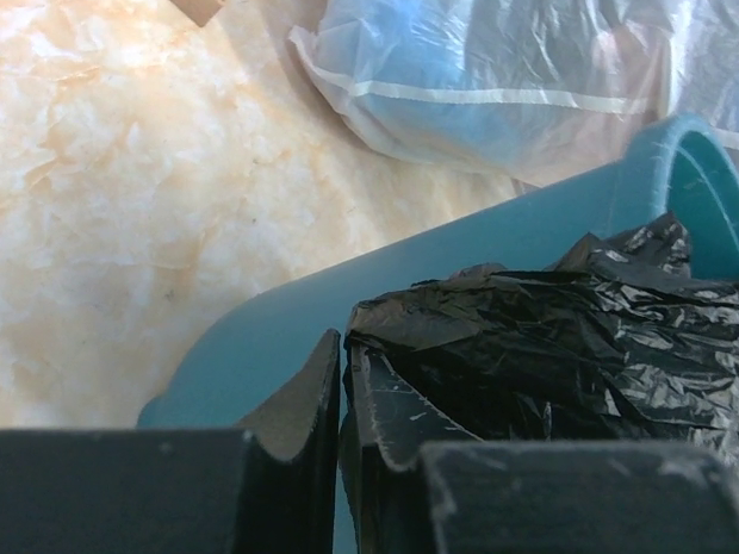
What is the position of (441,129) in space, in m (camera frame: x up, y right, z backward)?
(0.115, 0.056, -0.404)

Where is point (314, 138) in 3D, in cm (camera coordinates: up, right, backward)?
(11.7, -4.7, -43.3)

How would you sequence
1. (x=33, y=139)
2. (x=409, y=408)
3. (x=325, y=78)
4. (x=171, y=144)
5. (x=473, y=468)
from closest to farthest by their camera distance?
(x=473, y=468)
(x=409, y=408)
(x=33, y=139)
(x=171, y=144)
(x=325, y=78)

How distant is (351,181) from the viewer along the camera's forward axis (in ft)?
1.503

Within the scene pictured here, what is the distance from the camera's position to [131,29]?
1.072 feet

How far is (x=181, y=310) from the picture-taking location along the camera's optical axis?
319 mm

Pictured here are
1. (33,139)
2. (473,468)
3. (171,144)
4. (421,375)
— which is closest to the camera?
(473,468)

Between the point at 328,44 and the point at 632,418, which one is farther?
the point at 328,44

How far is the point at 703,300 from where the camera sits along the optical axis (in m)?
0.121

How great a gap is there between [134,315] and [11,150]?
0.109 m

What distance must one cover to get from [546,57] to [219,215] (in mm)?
247

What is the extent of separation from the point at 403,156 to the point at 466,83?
4.91 inches

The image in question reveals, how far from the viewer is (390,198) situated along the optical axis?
495mm

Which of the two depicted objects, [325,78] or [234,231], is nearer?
[234,231]

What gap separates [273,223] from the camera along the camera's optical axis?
386 mm

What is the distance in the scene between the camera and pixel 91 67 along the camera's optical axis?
303 mm

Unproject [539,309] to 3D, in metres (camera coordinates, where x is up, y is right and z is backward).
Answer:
(-0.007, 0.038, -0.118)

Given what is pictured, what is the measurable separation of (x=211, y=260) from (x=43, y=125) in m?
0.124

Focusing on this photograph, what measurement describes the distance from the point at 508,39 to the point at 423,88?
0.064 metres

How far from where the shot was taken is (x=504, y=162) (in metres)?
0.431

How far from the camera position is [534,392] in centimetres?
11.2

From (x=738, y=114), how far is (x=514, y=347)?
32.9 cm
